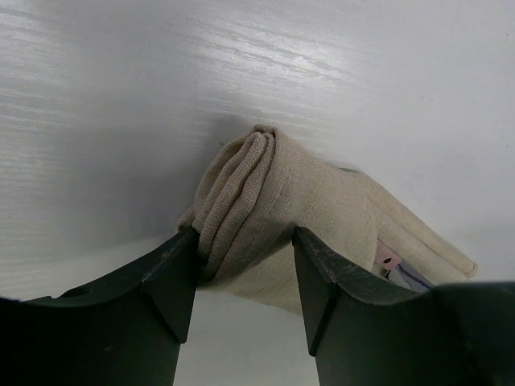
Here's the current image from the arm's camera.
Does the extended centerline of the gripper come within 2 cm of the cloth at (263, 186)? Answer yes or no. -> no
